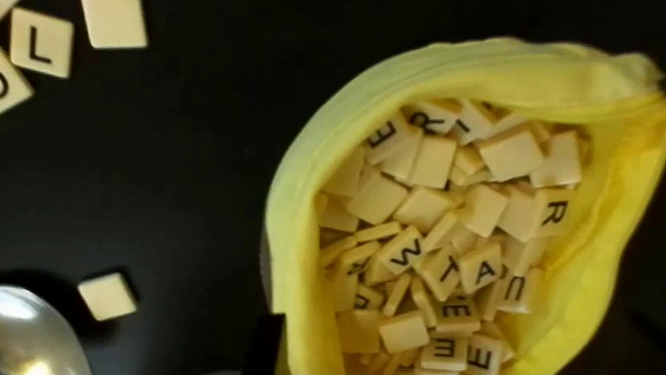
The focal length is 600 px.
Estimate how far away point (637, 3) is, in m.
0.215
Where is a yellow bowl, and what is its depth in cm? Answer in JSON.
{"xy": [294, 207], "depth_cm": 18.5}
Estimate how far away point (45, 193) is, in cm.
23.1
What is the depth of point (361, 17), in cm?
20.9
